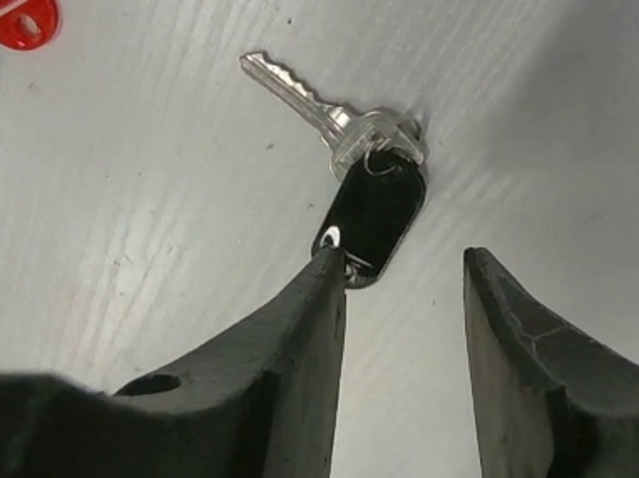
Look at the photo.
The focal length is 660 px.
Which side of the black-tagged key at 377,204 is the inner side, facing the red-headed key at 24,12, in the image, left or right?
Left.
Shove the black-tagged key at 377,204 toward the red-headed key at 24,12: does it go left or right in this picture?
Left.
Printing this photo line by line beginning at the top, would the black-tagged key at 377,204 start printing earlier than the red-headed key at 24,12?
No.
